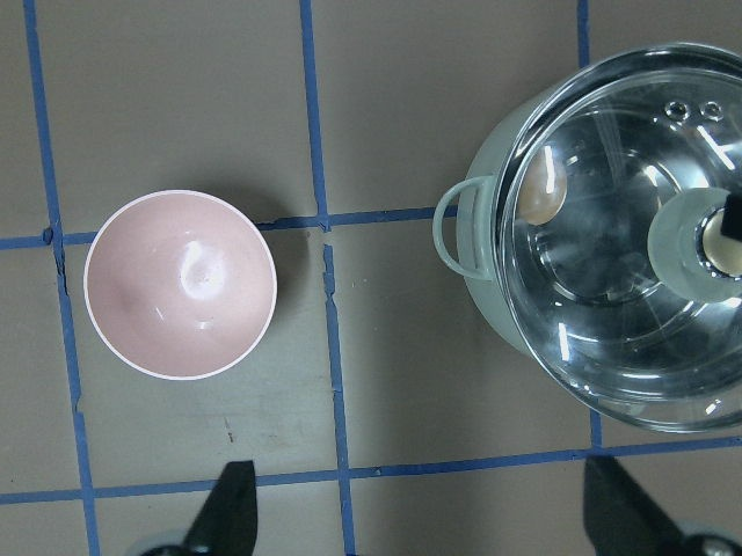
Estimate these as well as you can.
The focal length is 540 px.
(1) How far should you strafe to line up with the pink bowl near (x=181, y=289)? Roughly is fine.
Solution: 19 cm left, more or less.
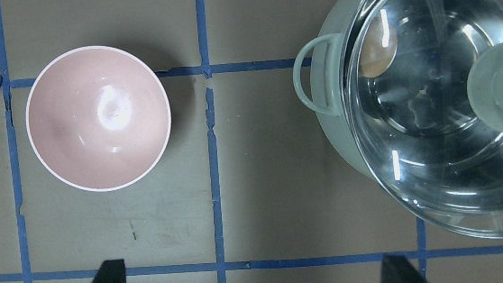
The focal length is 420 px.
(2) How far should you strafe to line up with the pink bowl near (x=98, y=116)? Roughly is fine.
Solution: 15 cm left, more or less.
